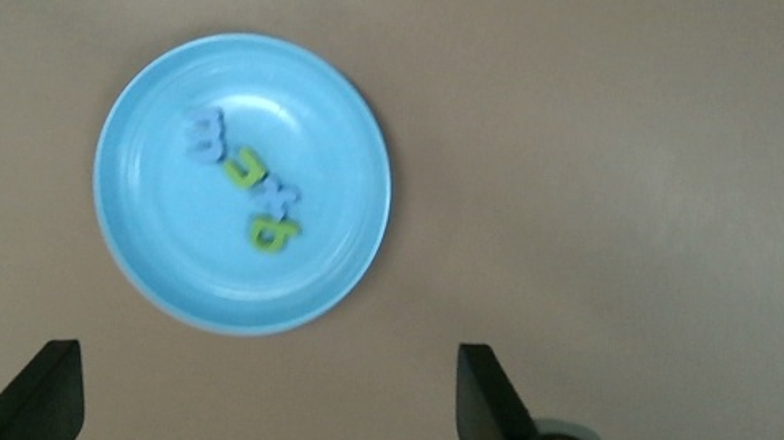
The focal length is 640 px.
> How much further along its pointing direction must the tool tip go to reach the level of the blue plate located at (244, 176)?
27.1 centimetres.
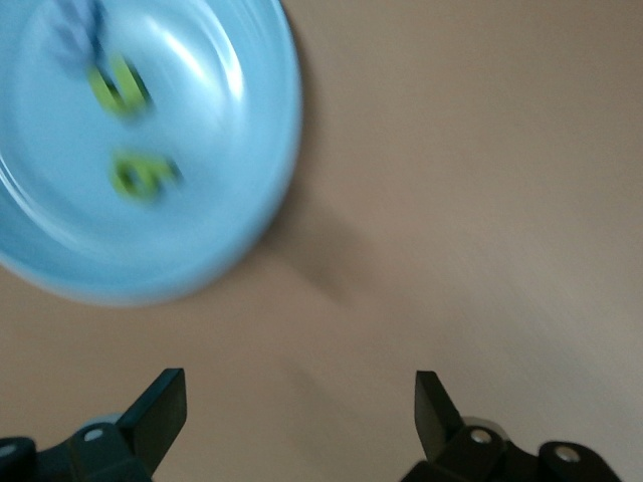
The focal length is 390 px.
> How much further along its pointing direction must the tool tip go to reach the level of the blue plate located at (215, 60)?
4.5 centimetres.
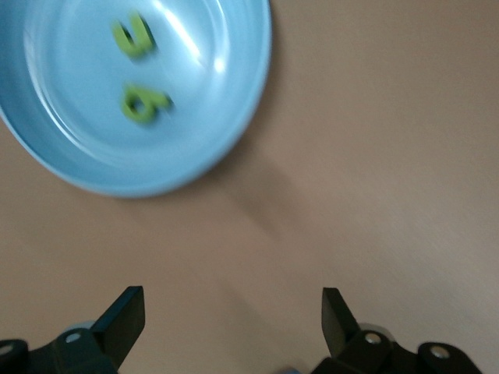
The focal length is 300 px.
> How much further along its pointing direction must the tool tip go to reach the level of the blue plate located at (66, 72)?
6.5 centimetres.
